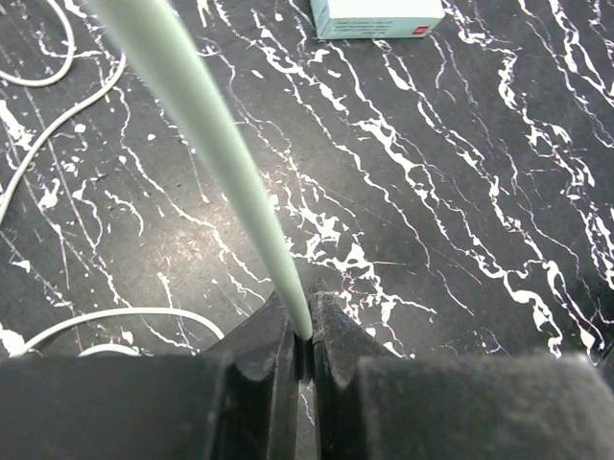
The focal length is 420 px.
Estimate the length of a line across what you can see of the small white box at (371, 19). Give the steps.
True span ≈ 11.7 cm
Opposite edges: (314, 19), (440, 19)
Apparent span = 440 − 314 = 126 px
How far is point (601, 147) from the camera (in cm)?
45.4
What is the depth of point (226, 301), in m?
0.311
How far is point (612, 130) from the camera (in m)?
0.463
